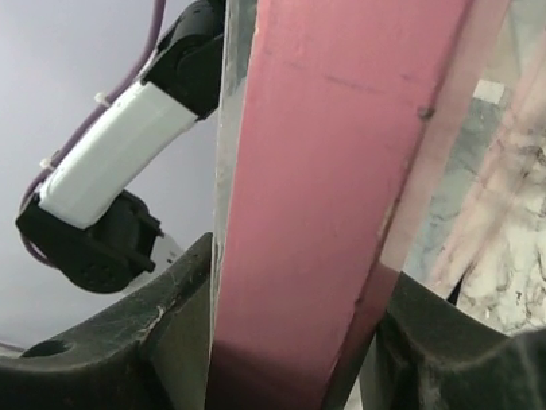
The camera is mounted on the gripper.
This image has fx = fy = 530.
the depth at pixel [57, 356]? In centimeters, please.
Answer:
6.5cm.
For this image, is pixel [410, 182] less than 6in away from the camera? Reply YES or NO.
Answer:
YES.
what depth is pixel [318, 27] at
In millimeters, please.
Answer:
65mm.
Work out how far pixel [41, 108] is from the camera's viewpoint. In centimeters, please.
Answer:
85.5cm.
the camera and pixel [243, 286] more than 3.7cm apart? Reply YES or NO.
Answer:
YES.
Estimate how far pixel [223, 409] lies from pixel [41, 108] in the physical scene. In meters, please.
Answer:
0.857m.
